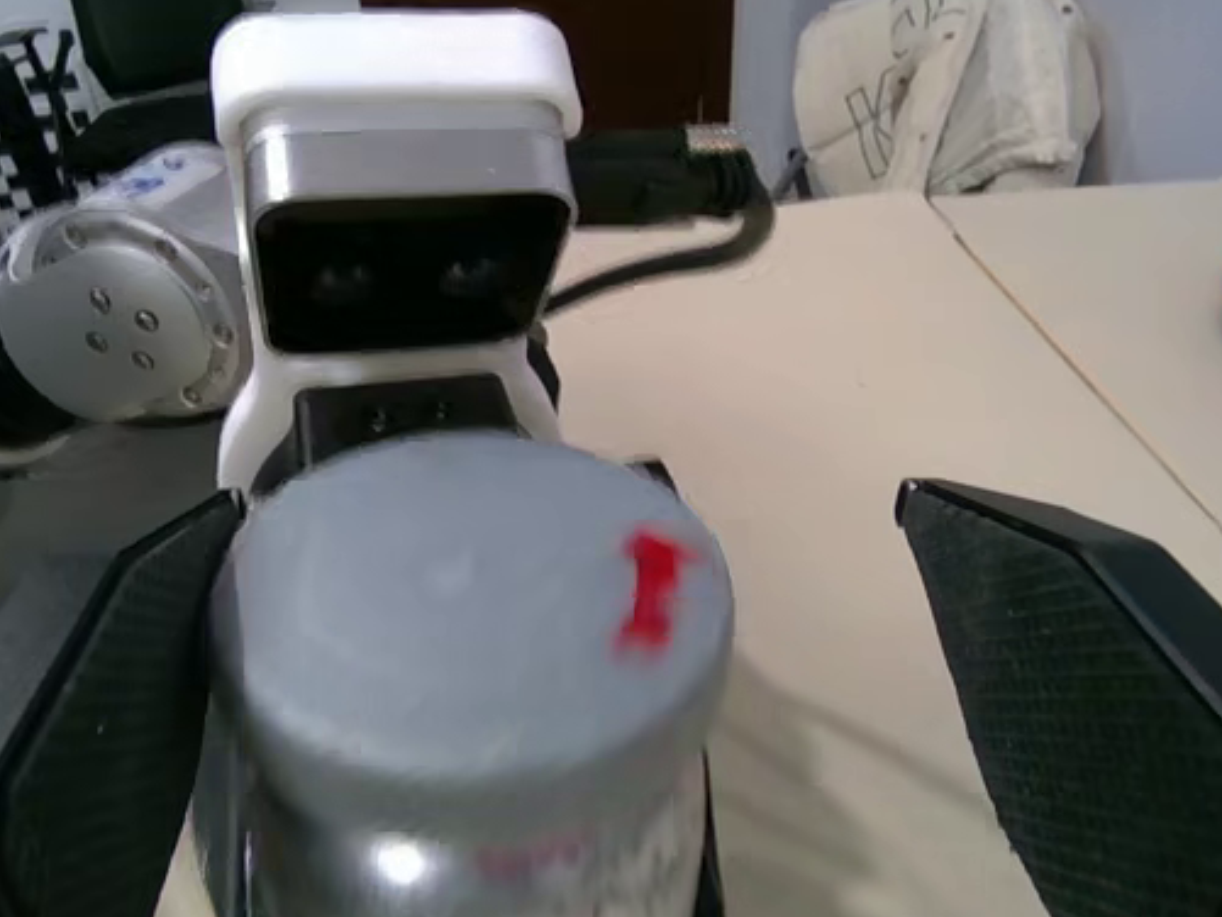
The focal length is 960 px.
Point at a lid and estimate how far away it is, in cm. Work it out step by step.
Pixel: (476, 625)
Edge pixels: (215, 636), (730, 636)
Apparent span = 730 - 215 = 515 px
Physical span ≈ 4.4 cm
Distance = focal length · physical span / apparent span = 960 · 4.4 / 515 = 8.2 cm
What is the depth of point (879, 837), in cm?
27.8
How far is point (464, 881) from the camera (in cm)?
7.3
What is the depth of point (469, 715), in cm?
7.2
